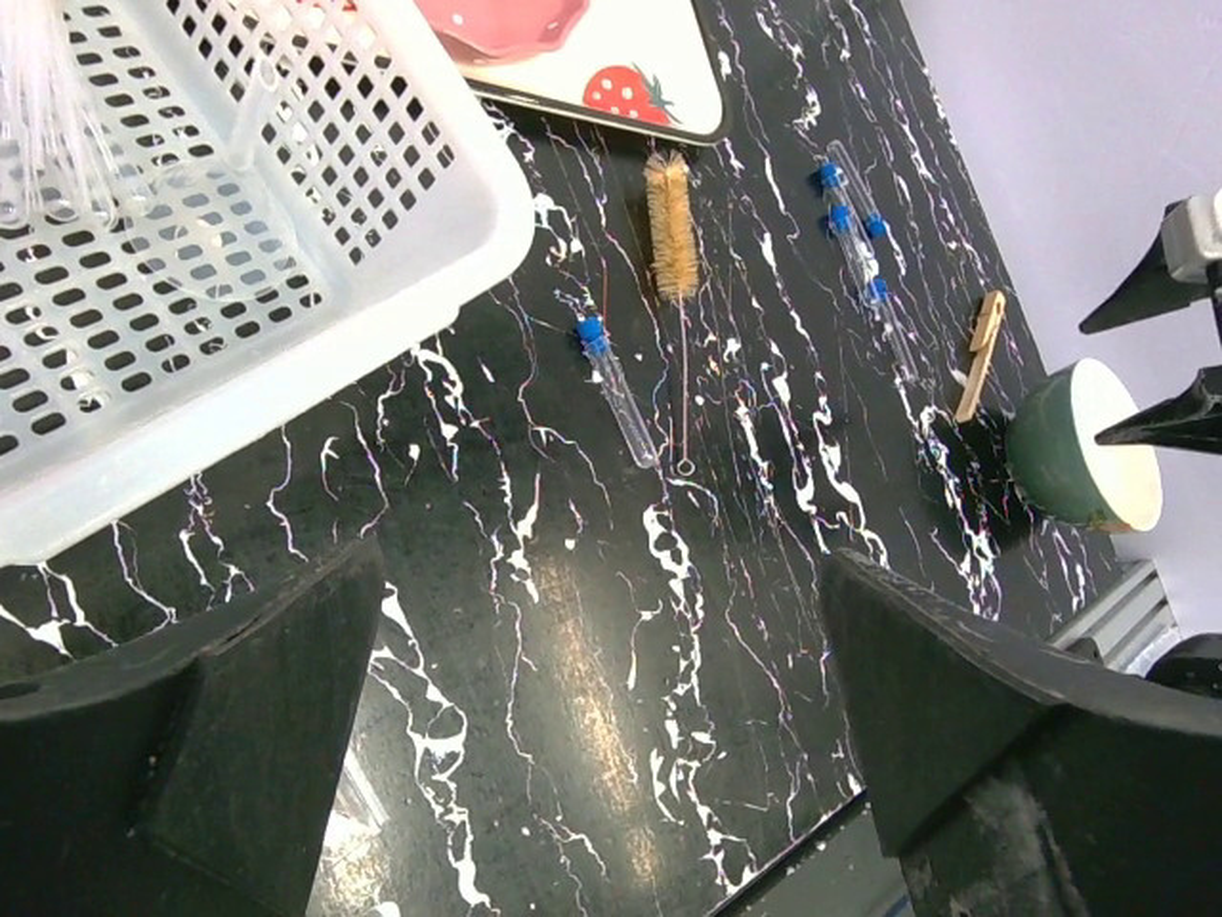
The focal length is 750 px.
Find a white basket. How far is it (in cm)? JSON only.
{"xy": [134, 381], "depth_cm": 27.9}
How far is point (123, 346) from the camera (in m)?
0.278
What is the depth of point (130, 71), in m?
0.307
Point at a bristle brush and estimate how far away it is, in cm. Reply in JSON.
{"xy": [676, 268], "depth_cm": 45.2}
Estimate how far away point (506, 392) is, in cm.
37.8
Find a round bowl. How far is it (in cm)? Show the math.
Pixel: (1093, 486)
Endpoints: (1048, 378), (1111, 532)
Size in pixels = √((1111 − 1048)² + (532 − 378)²) = 166 px
Actual size ≈ 14.1 cm
Depth = focal length × actual size ÷ size in pixels = 750 × 14.1 ÷ 166 = 63.7 cm
